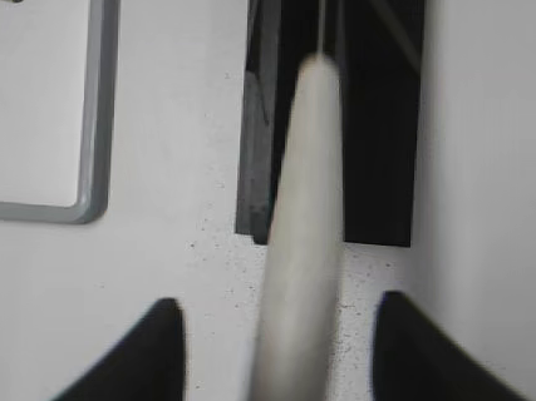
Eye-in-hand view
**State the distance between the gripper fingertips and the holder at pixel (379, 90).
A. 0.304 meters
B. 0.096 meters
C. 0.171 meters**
C. 0.171 meters

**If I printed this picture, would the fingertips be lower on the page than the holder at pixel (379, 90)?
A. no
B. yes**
B. yes

